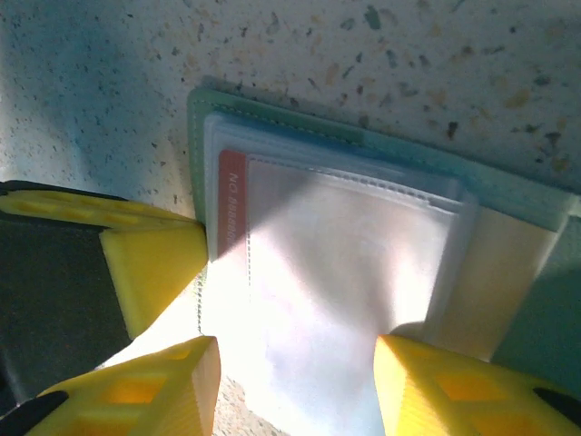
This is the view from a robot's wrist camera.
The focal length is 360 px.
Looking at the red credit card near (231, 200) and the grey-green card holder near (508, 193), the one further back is the red credit card.
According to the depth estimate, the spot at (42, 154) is 7.9 inches from the camera.
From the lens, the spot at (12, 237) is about 3.5 inches away.
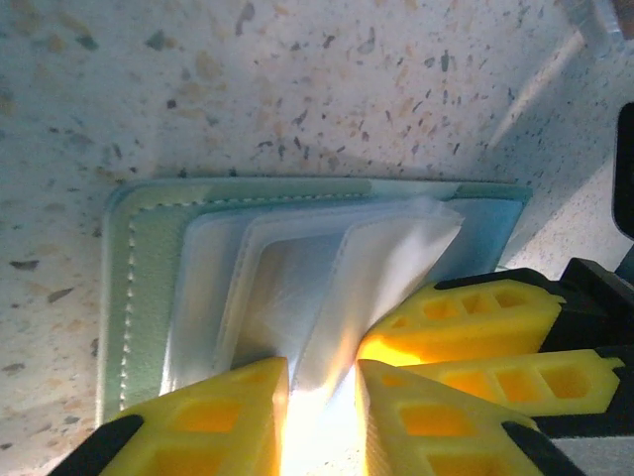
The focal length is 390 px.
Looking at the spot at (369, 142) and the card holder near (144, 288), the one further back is the spot at (369, 142).
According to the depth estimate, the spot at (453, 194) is 4.7 inches from the camera.
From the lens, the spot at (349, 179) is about 3.5 inches away.
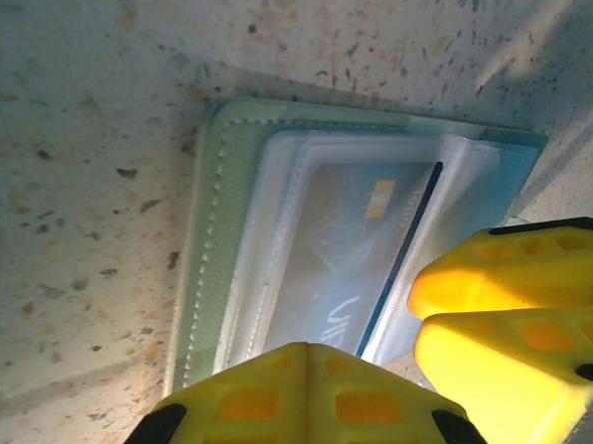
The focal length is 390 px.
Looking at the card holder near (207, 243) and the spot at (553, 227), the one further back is the spot at (553, 227).
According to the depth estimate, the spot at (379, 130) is 3.7 inches from the camera.
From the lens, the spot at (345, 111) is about 3.4 inches away.
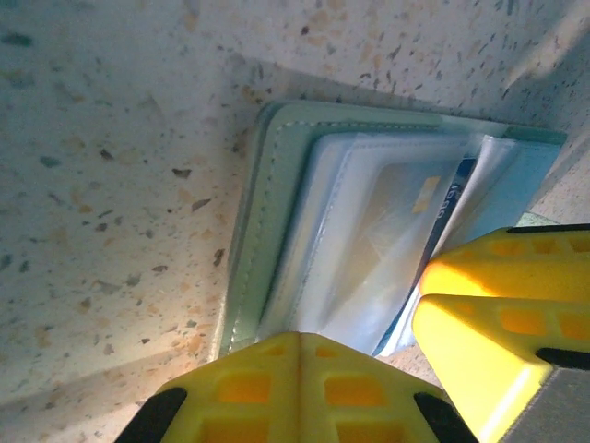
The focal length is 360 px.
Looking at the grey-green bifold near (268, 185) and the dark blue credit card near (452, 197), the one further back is the dark blue credit card.
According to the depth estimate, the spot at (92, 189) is 2.1 inches from the camera.
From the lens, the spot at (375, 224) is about 3.8 inches away.
